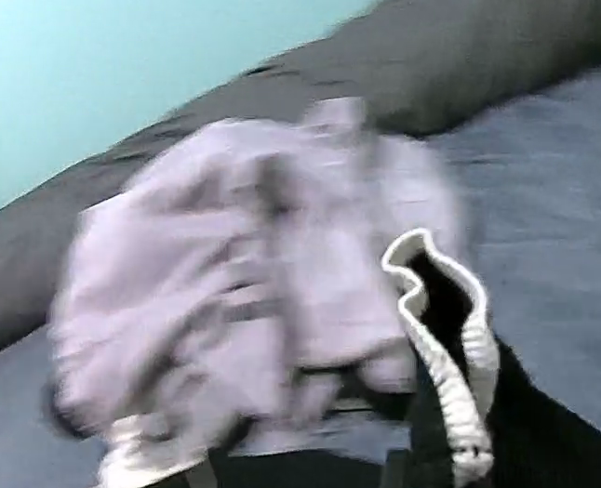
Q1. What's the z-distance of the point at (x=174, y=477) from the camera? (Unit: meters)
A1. I'd estimate 0.482 meters.

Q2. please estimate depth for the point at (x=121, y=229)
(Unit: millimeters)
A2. Roughly 557 millimeters.

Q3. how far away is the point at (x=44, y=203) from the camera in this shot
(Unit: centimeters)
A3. It's roughly 108.6 centimeters from the lens.

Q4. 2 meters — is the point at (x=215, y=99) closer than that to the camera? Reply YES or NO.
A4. YES

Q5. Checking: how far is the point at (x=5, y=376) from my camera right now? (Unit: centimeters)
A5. That's 97.7 centimeters.

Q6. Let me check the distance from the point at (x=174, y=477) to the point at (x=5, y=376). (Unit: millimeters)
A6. Approximately 677 millimeters.

